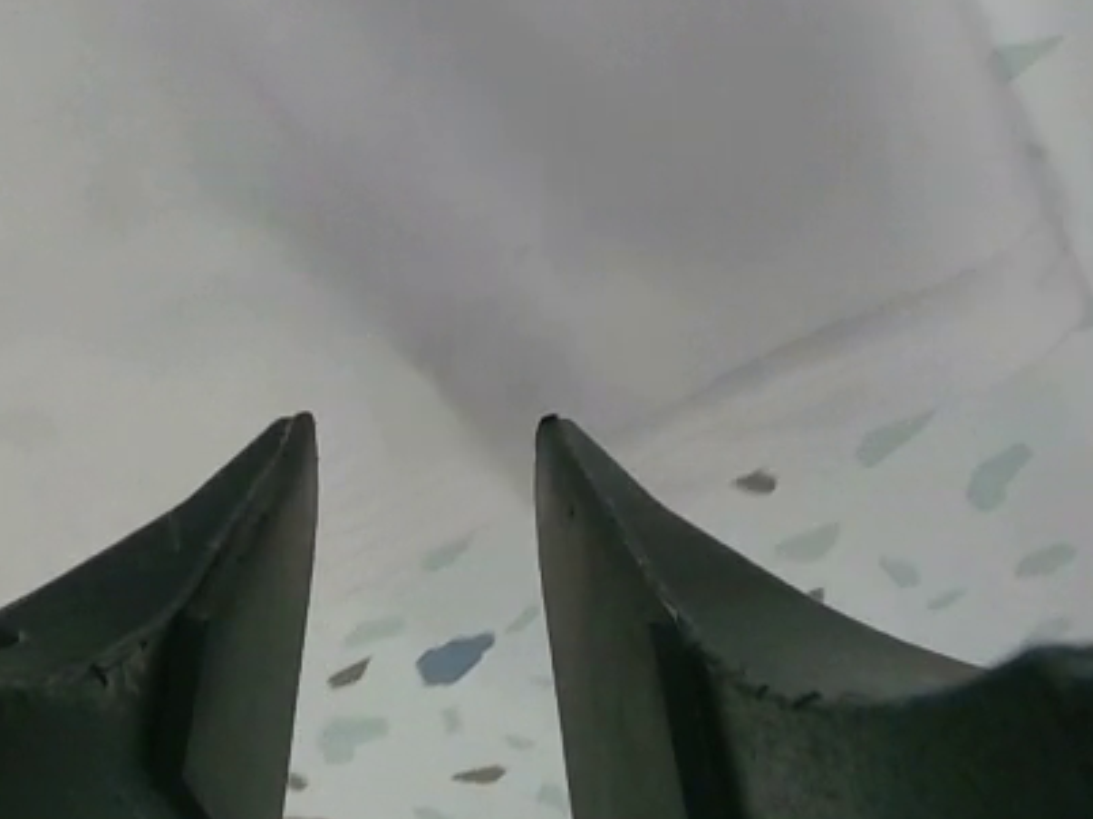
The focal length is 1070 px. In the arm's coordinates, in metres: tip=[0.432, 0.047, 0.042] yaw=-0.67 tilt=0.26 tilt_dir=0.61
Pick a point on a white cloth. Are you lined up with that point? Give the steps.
White cloth: pixel (99, 55)
Spot straight below the gripper: (408, 306)
Offset right in the image ≈ -0.043 m
Offset up in the image ≈ 0.044 m
Image right, in the arm's axes = (cos(yaw), sin(yaw)) = (cos(-0.67), sin(-0.67)) = (0.784, -0.621)
Image up, in the arm's axes = (-sin(yaw), cos(yaw)) = (0.621, 0.784)
Move = offset right × image right + offset up × image up = -0.043 × (0.784, -0.621) + 0.044 × (0.621, 0.784) = (-0.006, 0.061) m
Target = tip + move = (0.432, 0.047) + (-0.006, 0.061) = (0.426, 0.108) m
Distance to move = √((-0.006)² + 0.061²) = 0.061 m
Lined up (within 0.02 m)? 0.061 ≥ 0.02, so no
